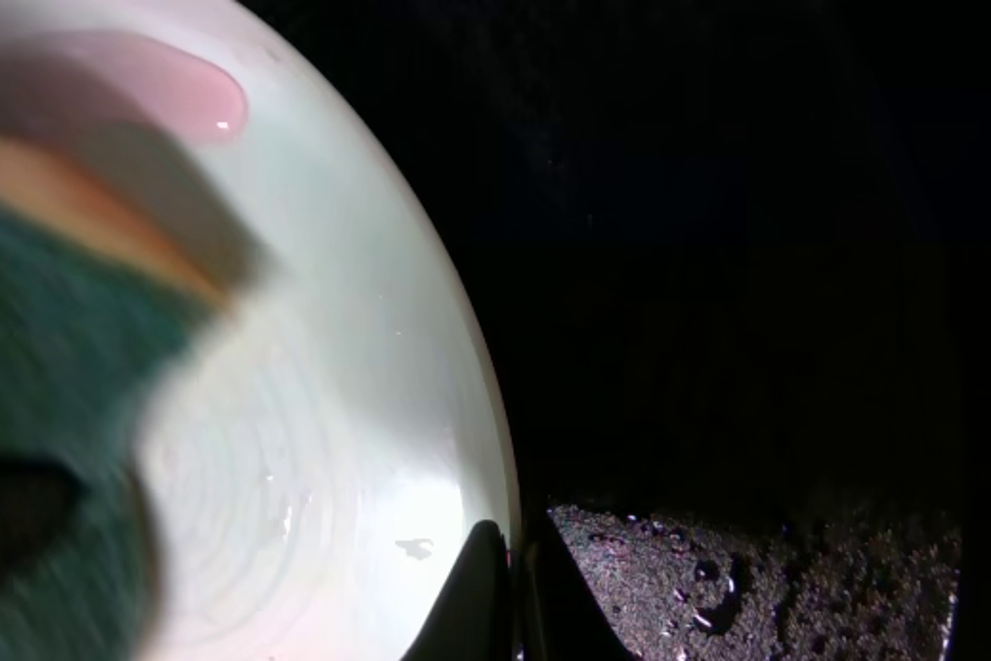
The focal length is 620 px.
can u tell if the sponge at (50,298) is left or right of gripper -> left
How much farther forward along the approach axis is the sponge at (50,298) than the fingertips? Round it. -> 4 cm
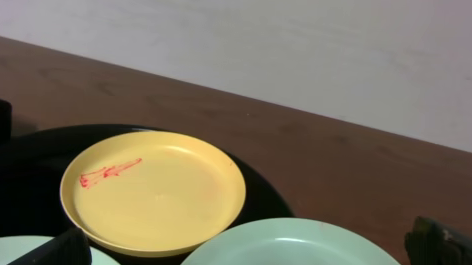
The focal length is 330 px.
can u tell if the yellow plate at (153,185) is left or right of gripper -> left
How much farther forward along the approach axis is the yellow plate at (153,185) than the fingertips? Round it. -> 23 cm
